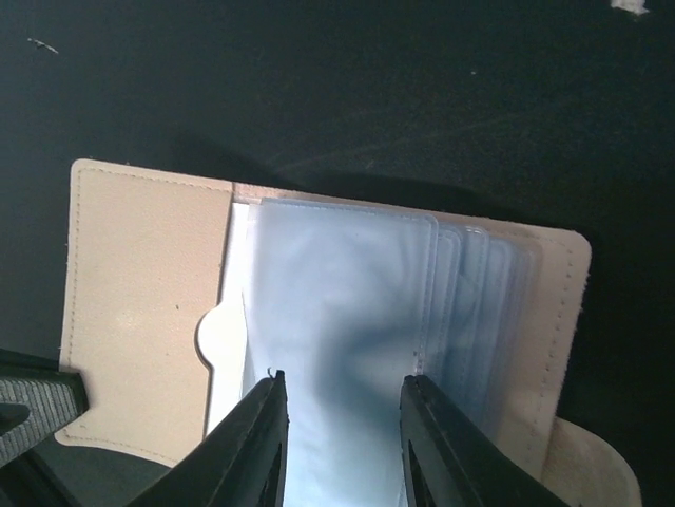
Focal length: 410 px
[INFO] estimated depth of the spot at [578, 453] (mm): 89
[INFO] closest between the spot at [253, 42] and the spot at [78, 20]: spot at [253, 42]
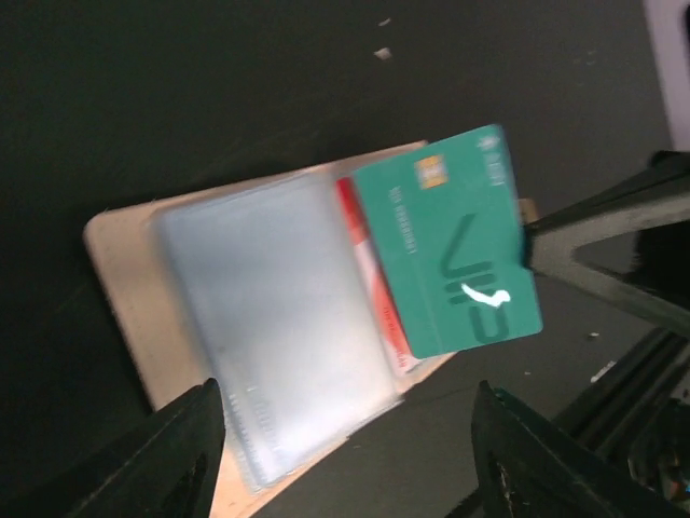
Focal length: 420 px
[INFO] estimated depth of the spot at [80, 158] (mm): 122
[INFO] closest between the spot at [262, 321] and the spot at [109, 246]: spot at [109, 246]
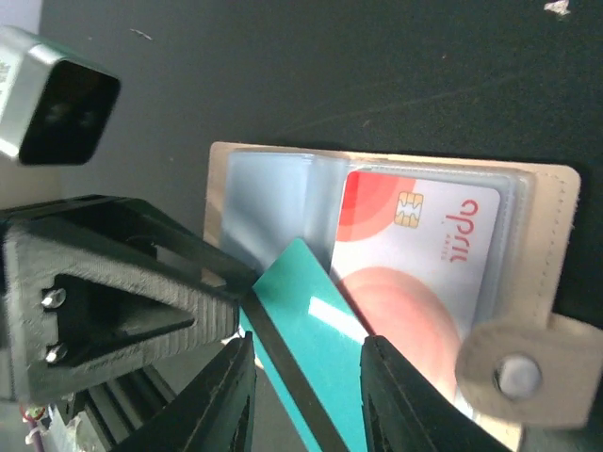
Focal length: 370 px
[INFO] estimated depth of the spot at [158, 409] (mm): 244
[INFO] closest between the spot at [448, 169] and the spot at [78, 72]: spot at [448, 169]
